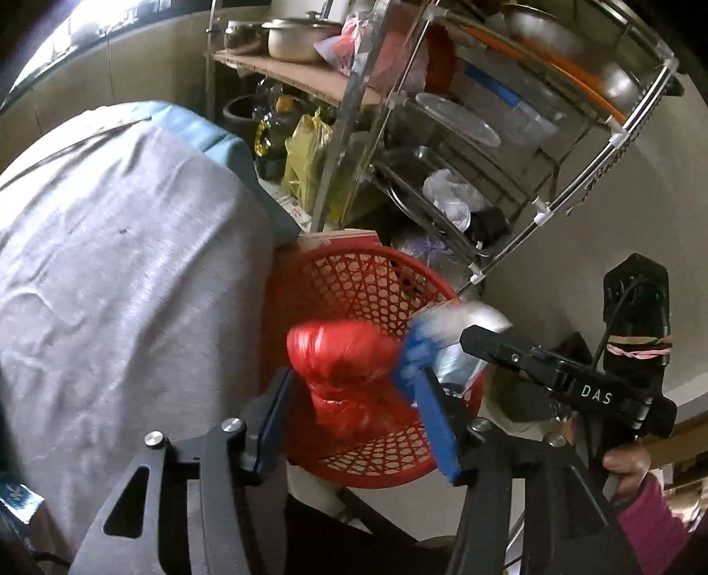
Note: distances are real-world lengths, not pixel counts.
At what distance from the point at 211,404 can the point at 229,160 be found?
0.217 meters

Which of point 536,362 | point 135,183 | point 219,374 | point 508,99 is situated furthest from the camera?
point 508,99

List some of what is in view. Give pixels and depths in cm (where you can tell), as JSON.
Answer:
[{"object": "red bag", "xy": [350, 367]}, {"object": "red basket", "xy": [367, 283], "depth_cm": 33.2}, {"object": "table", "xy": [124, 283], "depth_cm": 15.1}]

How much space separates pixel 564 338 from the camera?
30.25 inches

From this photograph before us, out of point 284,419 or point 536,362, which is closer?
point 284,419

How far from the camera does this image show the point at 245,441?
0.069 m

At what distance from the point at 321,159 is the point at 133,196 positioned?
484mm

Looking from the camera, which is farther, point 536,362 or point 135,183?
point 135,183

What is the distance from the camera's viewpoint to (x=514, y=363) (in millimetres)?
136

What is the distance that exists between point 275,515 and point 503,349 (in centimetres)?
20.7

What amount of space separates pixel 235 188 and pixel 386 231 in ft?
2.003

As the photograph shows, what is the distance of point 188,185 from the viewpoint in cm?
19.2

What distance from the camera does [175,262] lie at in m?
0.164

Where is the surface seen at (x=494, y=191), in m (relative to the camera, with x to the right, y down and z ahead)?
(0.422, -0.334, 0.683)

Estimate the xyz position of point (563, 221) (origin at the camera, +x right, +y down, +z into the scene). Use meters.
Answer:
(0.638, -0.248, 0.613)

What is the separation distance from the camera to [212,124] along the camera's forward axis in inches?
10.15

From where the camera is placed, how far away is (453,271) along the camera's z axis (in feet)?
2.158

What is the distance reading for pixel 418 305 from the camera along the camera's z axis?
331 millimetres
